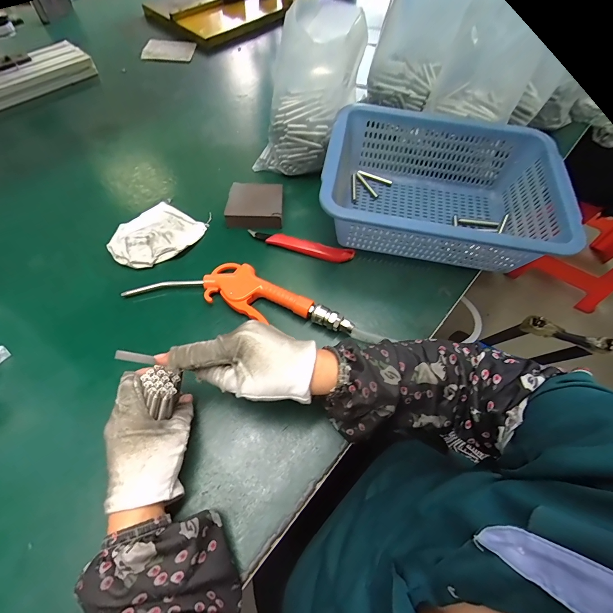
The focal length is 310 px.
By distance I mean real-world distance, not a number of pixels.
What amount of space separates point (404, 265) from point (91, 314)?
1.358 ft

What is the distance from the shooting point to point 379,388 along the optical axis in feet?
0.86

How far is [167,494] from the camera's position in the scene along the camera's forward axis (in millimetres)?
257

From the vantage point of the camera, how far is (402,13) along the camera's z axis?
1.932ft

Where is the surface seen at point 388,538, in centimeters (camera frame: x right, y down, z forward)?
(7.5, 21.1, 28.6)

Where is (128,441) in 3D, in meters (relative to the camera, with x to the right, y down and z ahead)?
(-0.145, 0.110, 0.257)

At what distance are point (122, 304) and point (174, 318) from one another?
0.07m

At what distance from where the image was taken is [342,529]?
39.7 cm

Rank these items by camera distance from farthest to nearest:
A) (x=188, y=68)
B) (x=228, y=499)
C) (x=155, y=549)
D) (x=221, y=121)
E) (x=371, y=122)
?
(x=188, y=68)
(x=221, y=121)
(x=371, y=122)
(x=228, y=499)
(x=155, y=549)

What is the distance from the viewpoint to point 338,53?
1.275ft

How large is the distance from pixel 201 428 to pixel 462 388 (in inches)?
10.21

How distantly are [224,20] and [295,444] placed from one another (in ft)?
3.58

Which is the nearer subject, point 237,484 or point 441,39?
point 237,484

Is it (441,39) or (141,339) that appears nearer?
(141,339)

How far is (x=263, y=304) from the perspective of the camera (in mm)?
408

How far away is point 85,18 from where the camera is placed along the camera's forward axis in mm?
856

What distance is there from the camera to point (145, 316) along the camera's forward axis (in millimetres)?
394

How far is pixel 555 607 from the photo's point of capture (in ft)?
0.50

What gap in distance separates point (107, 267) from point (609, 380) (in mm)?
1871

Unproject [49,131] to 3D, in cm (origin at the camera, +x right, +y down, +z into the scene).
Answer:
(-52.7, -35.9, 64.4)

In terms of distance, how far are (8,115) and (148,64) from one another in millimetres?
306

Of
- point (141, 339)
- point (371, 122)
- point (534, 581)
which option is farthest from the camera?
point (371, 122)

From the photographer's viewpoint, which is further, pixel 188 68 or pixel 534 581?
pixel 188 68
